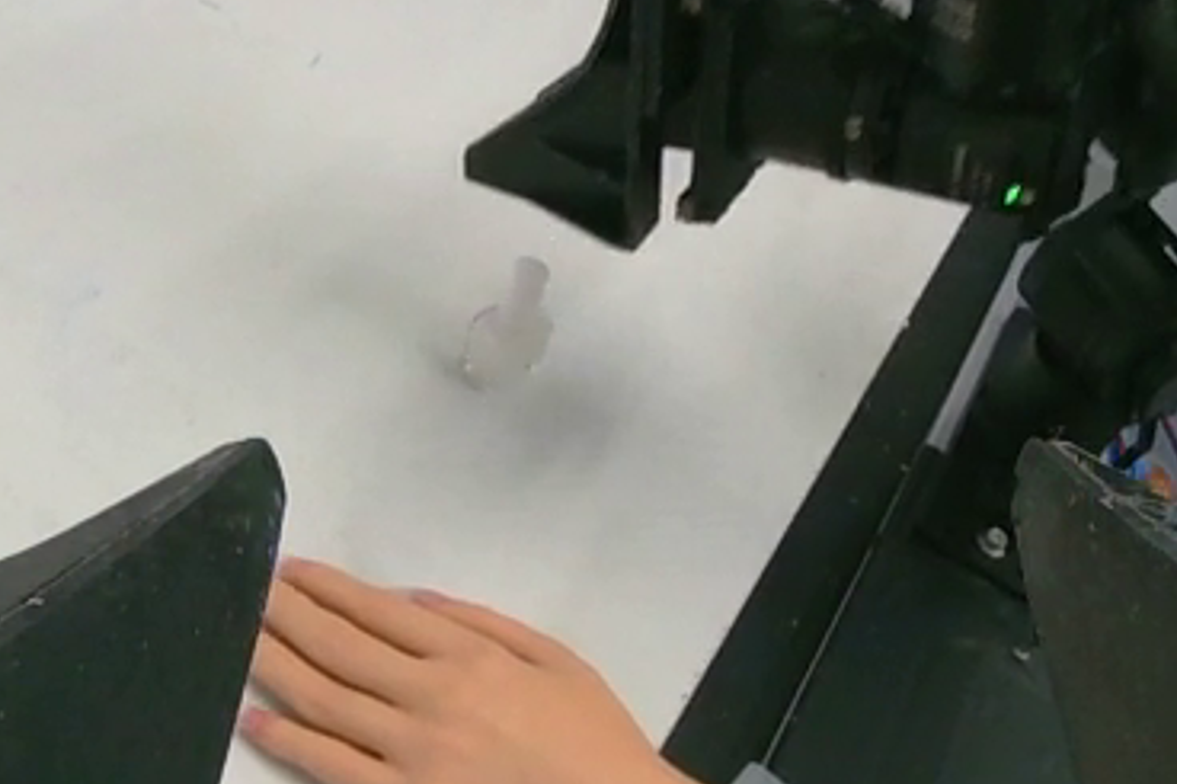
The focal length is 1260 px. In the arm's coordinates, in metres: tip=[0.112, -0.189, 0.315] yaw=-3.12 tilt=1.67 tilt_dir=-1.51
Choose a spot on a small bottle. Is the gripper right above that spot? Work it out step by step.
Small bottle: pixel (506, 321)
Spot straight below the gripper: below the image
Gap right in the image: about 0.021 m
Gap up in the image: about 0.294 m
Image right, in the arm's axes = (cos(yaw), sin(yaw)) = (cos(-3.12), sin(-3.12)) = (-1.000, -0.022)
Image up, in the arm's axes = (-sin(yaw), cos(yaw)) = (0.022, -1.000)
Move = gap right * image right + gap up * image up = 0.021 * (-1.000, -0.022) + 0.294 * (0.022, -1.000) = (-0.015, -0.294) m
Target = tip + move = (0.112, -0.189) + (-0.015, -0.294) = (0.097, -0.483) m
Length of the move = sqrt((-0.015)^2 + (-0.294)^2) = 0.294 m
Lined up (within 0.02 m)? 0.294 >= 0.02, so no
